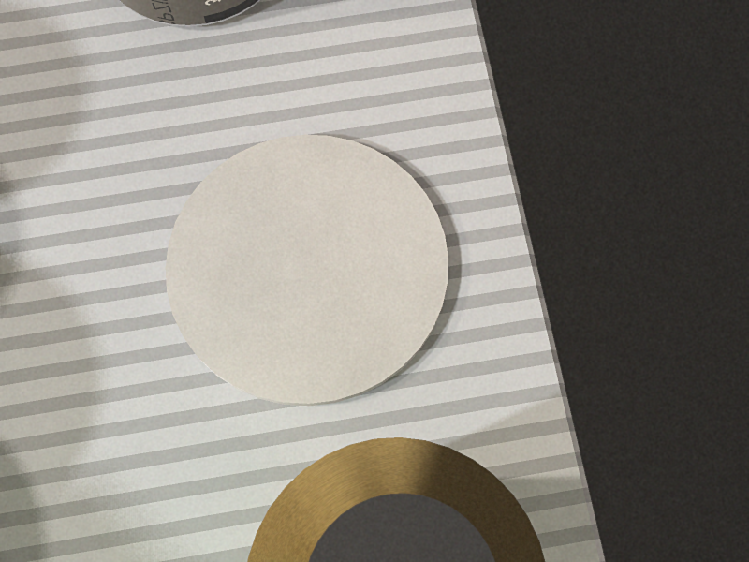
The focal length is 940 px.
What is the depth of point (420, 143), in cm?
30.3
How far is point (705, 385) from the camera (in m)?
1.07
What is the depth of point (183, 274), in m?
0.29
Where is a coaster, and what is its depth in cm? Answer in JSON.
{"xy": [307, 270], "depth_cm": 28.6}
